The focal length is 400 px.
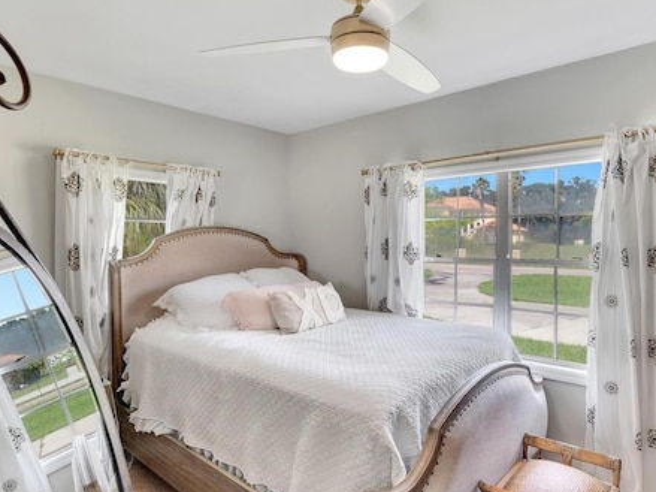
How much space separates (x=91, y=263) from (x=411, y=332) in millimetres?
1995

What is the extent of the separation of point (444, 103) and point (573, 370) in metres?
1.94

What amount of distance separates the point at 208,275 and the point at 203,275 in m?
0.03

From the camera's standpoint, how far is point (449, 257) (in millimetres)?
2946

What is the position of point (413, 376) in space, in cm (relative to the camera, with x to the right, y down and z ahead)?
(35, 53, 163)

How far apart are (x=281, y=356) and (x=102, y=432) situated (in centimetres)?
107

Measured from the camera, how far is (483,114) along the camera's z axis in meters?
2.64

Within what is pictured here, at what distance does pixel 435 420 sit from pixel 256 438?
0.77 meters

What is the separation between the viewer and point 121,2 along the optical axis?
176 centimetres

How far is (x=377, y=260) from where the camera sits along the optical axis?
313 cm

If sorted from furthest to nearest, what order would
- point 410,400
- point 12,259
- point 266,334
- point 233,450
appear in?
point 266,334 > point 233,450 > point 410,400 > point 12,259

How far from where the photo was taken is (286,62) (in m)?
2.32

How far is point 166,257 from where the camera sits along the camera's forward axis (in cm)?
293

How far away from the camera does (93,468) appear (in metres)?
0.89

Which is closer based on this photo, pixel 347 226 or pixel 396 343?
pixel 396 343

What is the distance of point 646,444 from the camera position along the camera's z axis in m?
1.92

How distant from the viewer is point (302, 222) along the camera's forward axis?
12.7ft

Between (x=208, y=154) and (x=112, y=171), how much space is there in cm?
81

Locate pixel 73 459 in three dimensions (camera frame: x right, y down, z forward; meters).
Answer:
(-0.51, 0.44, 0.87)

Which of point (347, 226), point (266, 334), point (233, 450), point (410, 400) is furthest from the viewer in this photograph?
point (347, 226)

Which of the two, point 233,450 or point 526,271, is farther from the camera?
point 526,271

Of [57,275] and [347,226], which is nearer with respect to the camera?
[57,275]

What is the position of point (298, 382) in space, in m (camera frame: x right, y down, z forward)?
(-0.12, 0.56, 1.68)
